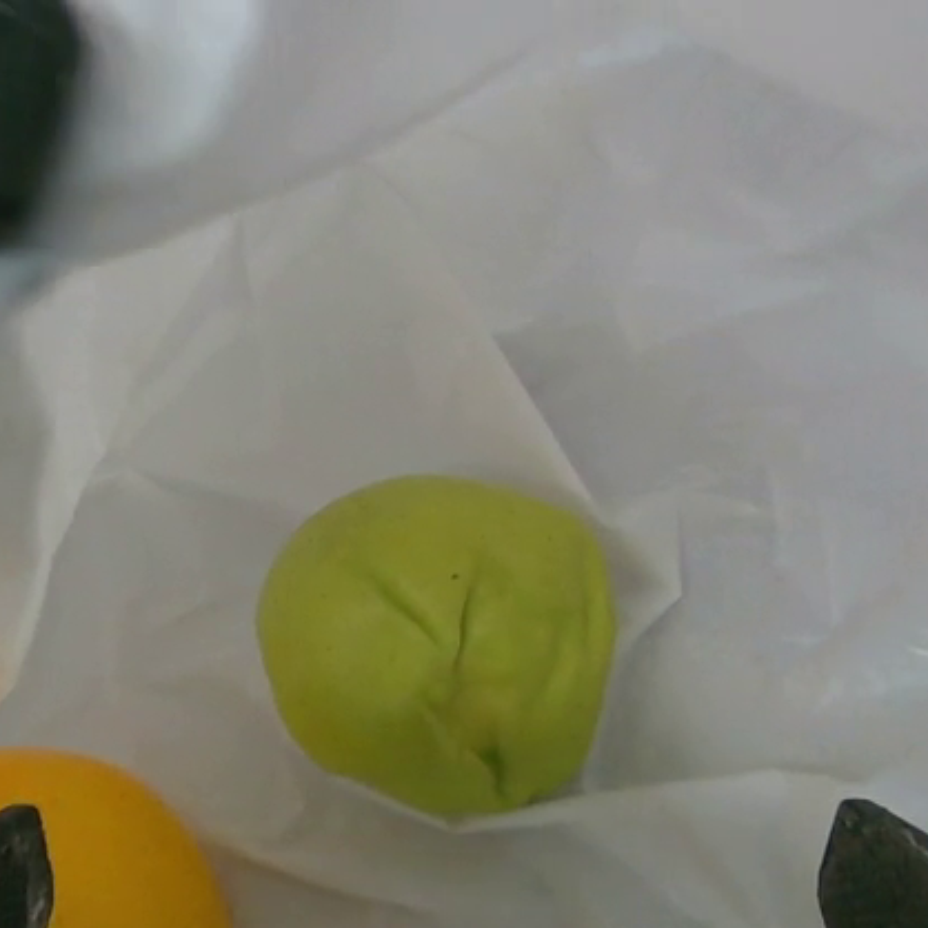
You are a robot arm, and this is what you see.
[request] How far to go forward till I'm level with the orange fruit at (132, 913)?
[reply] Roughly 30 mm ahead of the tips.
[request] which direction should the robot hand go, and how much, to face the orange fruit at (132, 913) straight on
[reply] Jog 50 mm left and 46 mm down.
[request] What is the depth gap between the gripper fingertips and the green fruit at (438, 644), along the approach direction only?
[reply] Roughly 59 mm ahead of the tips.
